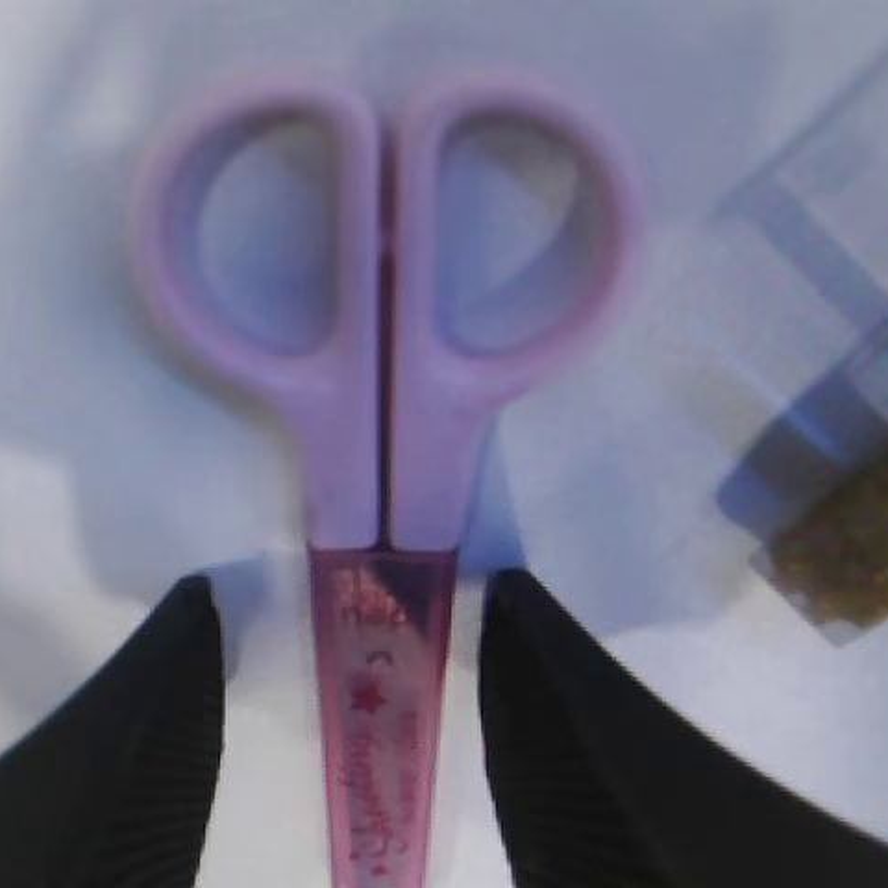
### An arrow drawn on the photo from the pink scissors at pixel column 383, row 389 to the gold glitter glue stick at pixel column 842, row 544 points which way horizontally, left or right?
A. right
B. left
A.

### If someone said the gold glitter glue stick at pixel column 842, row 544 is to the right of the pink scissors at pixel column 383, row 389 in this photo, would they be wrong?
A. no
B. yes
A.

